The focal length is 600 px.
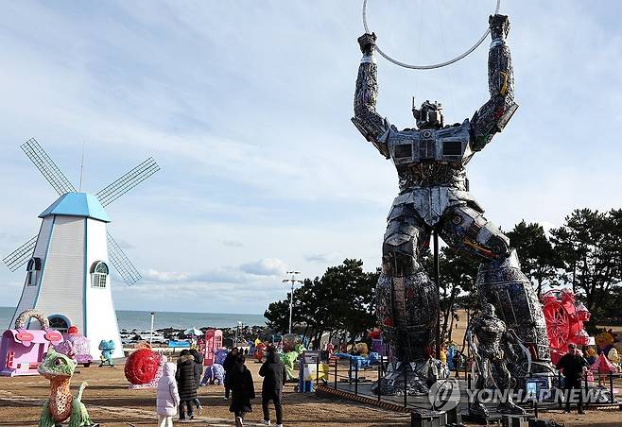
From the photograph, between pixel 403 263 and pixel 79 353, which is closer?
pixel 403 263

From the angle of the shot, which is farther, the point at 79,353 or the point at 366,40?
the point at 79,353

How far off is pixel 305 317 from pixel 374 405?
29.9 meters

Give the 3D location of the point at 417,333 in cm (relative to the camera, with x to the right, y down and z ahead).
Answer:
(193, 217, 1096)

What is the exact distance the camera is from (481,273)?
10.9 m

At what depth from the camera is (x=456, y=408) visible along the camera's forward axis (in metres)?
8.60

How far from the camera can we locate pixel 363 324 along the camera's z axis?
3634 cm

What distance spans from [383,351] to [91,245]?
16241 millimetres

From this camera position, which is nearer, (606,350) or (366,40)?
(366,40)

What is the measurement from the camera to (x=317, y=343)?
133 feet

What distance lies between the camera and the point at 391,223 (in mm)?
11242

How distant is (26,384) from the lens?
16.7 metres

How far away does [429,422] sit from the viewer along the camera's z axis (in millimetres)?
7684

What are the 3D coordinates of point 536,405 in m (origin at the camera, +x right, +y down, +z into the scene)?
(3.45, 2.94, 9.26)

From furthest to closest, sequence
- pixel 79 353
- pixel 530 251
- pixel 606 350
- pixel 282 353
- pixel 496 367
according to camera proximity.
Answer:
pixel 530 251
pixel 606 350
pixel 79 353
pixel 282 353
pixel 496 367

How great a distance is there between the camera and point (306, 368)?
1403 centimetres

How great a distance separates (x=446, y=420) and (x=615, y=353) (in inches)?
656

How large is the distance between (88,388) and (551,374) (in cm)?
1107

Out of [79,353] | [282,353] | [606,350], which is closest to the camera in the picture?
[282,353]

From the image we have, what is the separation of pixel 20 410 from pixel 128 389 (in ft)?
13.6

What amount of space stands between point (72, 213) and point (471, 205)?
2160 cm

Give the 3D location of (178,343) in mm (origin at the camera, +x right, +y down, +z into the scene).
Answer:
(-7013, 6863, 31938)

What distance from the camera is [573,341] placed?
18.7 meters
